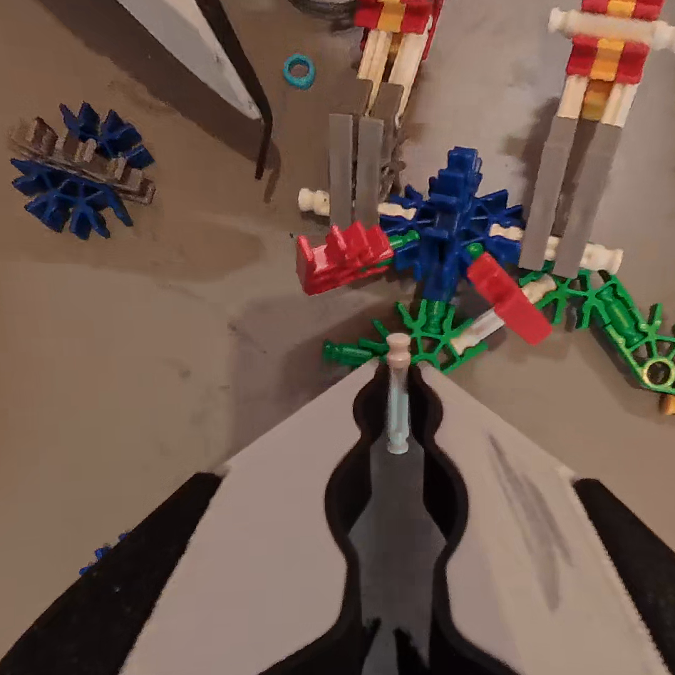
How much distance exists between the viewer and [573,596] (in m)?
0.068

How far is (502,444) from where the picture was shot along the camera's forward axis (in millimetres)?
99

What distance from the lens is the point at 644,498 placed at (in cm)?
15.0

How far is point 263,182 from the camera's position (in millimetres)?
184

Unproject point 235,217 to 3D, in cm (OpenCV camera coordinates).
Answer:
(-2.8, -3.3, 18.3)

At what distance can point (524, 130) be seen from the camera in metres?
0.180

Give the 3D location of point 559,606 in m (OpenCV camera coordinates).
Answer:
(0.029, 0.035, 0.066)

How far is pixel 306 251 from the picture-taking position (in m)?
0.136

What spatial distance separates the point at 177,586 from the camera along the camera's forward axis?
0.074 metres

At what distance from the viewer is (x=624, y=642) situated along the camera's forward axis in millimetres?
61

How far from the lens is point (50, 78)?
198 millimetres
